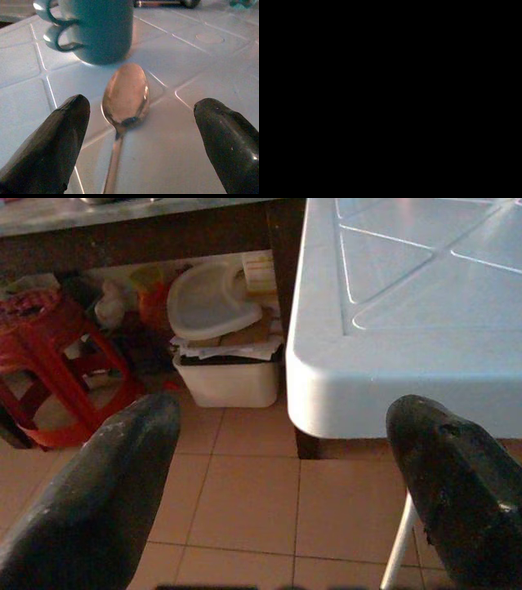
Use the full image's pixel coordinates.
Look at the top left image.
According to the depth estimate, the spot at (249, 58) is 21 centimeters from the camera.
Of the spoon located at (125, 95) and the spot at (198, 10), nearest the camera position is the spoon located at (125, 95).
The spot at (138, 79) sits 15 centimeters from the camera.
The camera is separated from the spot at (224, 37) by 26 centimeters.
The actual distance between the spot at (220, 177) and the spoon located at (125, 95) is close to 9 centimeters.
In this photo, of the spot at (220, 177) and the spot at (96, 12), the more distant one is the spot at (96, 12).
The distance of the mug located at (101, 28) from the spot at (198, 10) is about 32 centimeters.
